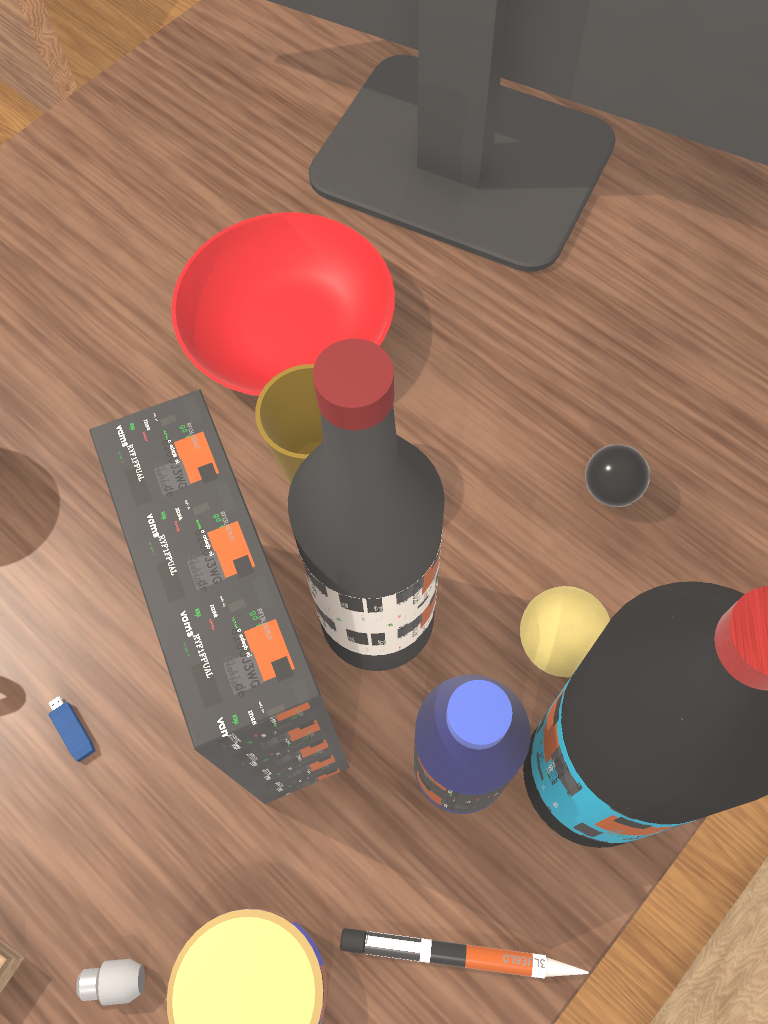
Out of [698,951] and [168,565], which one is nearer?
[168,565]

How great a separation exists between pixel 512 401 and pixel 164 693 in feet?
1.049

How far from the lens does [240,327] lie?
2.321 feet

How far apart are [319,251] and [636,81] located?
0.256 m

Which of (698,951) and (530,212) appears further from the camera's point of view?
(698,951)

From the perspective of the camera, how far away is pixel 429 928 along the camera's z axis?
1.773 ft

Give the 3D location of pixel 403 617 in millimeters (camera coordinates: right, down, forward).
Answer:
(11, 58, 508)

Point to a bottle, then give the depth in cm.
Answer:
[658,718], 33.2 cm

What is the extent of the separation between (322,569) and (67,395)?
34.2cm

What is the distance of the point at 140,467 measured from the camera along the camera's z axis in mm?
434

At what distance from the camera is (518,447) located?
665 mm

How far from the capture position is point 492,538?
2.092 ft

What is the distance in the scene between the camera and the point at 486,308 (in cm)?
71.4

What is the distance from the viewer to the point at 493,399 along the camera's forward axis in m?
0.682

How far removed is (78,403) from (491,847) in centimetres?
42.7

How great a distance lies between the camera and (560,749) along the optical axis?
17.35 inches

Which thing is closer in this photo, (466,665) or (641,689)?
(641,689)

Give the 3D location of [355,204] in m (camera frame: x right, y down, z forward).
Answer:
(-0.023, -0.249, 0.748)
